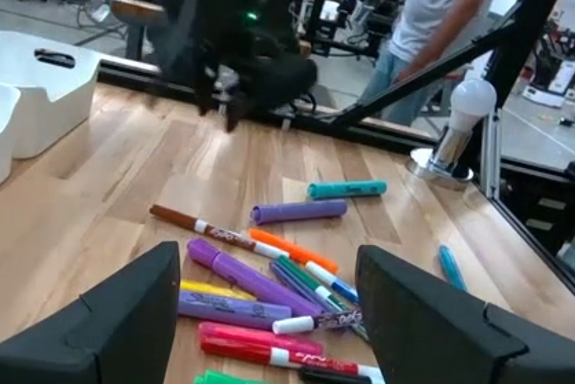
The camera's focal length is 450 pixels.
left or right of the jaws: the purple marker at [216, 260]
Left.
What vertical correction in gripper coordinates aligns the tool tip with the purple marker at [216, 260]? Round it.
Down by 12 cm.
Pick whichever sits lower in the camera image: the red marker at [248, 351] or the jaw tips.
The red marker at [248, 351].
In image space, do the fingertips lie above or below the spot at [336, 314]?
Above.
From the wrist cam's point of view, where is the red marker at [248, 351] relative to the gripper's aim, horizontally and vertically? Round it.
Left by 0 cm / down by 14 cm.
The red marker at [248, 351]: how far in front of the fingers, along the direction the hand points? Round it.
14 cm.
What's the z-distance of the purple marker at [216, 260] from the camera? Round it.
36 cm.
